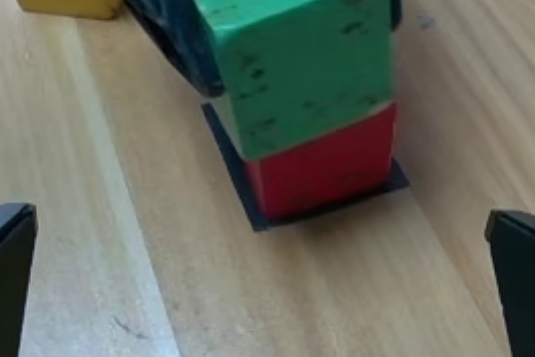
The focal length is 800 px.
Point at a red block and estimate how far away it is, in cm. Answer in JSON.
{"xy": [343, 165], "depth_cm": 22.9}
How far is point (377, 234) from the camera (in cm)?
23.5
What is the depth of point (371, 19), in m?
0.180
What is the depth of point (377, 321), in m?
0.220
